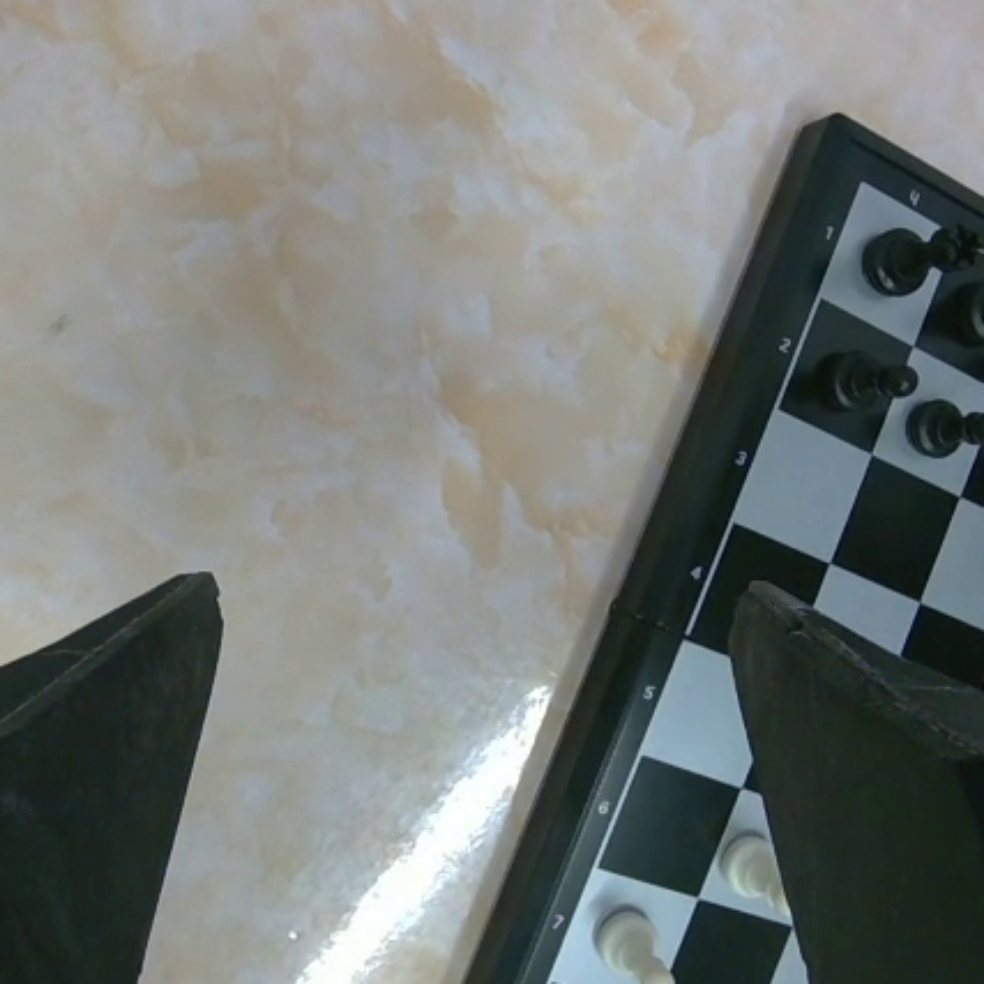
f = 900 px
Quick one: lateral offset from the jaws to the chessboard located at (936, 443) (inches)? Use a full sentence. The left/right gap between the gripper fingers and the chessboard measures 4.9 inches right.
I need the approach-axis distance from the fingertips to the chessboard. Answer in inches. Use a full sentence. Along the tool axis, the chessboard sits beyond the tool tip by 3.3 inches.
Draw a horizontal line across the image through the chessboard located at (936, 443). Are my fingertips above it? No.
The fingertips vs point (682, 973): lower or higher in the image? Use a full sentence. In the image, the fingertips appear higher than point (682, 973).
